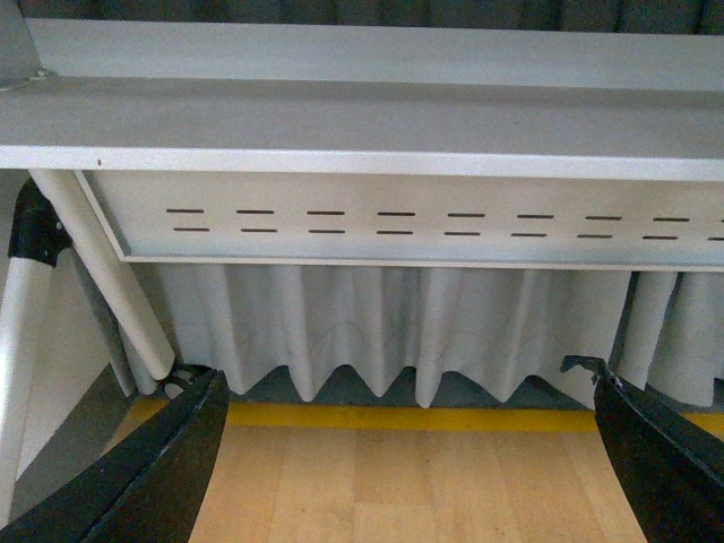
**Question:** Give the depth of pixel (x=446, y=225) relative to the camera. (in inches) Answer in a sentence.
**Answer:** From the lens, pixel (x=446, y=225) is about 22.1in away.

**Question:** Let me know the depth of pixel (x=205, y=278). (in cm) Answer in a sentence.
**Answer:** From the viewpoint of this photo, pixel (x=205, y=278) is 69.7cm away.

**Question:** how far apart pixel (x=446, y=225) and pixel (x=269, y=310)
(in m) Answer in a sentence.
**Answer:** The vector from pixel (x=446, y=225) to pixel (x=269, y=310) has a length of 0.361m.

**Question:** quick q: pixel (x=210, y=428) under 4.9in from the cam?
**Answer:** yep

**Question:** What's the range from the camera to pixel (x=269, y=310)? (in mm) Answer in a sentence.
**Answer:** From the lens, pixel (x=269, y=310) is about 778mm away.

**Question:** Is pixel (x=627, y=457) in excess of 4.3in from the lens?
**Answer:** nope

